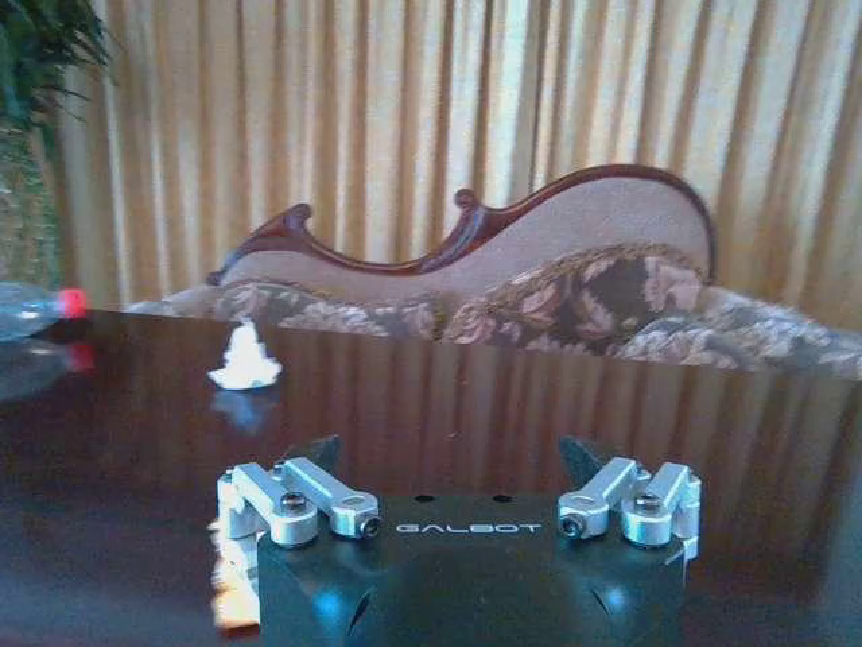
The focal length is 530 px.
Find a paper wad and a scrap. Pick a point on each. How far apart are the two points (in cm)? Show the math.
Paper wad: pixel (247, 360), depth: about 44.8 cm
Scrap: pixel (233, 599), depth: about 23.9 cm
Offset across the image: about 11.5 cm
Depth offset = 44.8 - 23.9 = 20.9 cm
Total distance = sqrt(offset across the image^2 + depth offset^2) = sqrt(11.5^2 + 20.9^2) = 23.9 cm
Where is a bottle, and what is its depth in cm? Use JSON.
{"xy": [34, 307], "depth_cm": 54.6}
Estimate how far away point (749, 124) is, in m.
2.046
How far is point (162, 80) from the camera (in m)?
2.257
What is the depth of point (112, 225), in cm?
242.1
